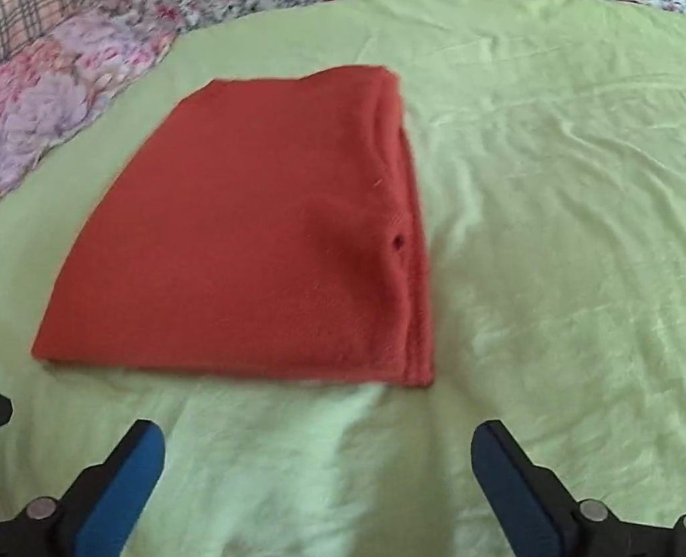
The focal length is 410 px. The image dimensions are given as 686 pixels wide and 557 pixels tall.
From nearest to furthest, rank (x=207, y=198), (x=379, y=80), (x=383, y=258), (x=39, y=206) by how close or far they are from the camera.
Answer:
(x=383, y=258)
(x=207, y=198)
(x=379, y=80)
(x=39, y=206)

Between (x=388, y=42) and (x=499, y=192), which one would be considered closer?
(x=499, y=192)

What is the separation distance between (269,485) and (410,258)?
5.23 inches

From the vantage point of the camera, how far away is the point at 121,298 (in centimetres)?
20.9

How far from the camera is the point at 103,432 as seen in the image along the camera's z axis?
0.603 feet

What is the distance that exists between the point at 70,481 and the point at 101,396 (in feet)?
0.178

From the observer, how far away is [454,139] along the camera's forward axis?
310 millimetres

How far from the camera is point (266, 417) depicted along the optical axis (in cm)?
17.6

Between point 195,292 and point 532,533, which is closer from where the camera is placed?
point 532,533

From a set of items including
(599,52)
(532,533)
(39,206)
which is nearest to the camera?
(532,533)

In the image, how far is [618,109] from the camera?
28.1 cm

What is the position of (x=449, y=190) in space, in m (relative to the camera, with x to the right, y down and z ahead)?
(0.071, -0.059, 0.266)

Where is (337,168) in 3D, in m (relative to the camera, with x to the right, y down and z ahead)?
(-0.003, -0.065, 0.239)

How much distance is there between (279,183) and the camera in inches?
9.52

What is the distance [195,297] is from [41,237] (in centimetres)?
30.2

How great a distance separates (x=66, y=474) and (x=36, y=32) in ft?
2.586

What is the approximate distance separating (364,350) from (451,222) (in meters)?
0.120

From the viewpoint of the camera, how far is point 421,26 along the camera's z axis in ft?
1.418

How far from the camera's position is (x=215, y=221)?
0.755ft

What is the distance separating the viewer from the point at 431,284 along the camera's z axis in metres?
0.217

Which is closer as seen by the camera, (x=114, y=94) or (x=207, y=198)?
(x=207, y=198)

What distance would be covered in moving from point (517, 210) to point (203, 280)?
186 mm

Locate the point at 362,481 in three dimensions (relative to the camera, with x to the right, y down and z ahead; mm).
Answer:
(9, 81, 150)
